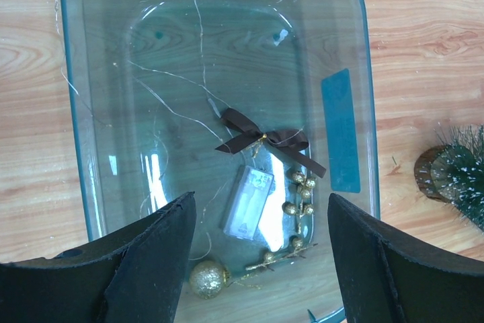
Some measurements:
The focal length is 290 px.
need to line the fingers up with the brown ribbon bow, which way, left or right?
Right.
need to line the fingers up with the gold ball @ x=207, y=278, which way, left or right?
Left.
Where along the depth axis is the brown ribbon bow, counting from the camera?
327 millimetres.
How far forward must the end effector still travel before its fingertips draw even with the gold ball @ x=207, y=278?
12 millimetres.
